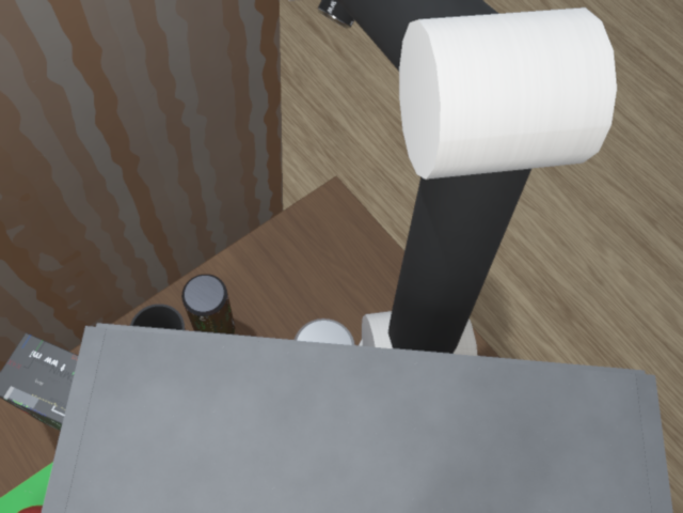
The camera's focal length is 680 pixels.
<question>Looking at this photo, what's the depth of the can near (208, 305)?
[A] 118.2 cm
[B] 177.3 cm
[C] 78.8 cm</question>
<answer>[C]</answer>
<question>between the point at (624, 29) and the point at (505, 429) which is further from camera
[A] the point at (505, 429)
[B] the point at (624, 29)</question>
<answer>[B]</answer>
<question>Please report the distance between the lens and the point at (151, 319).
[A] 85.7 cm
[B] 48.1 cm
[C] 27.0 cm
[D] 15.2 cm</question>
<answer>[A]</answer>
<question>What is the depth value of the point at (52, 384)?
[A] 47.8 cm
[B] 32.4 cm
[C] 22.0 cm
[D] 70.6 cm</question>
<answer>[D]</answer>
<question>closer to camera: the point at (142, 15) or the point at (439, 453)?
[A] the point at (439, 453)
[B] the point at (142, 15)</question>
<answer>[A]</answer>
